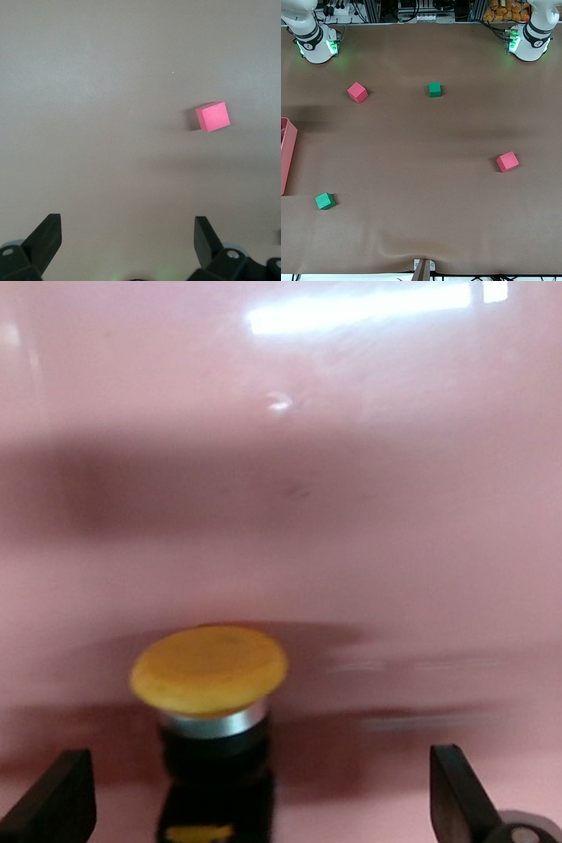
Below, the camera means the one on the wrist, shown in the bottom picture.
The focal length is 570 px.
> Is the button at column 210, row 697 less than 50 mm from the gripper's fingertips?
yes
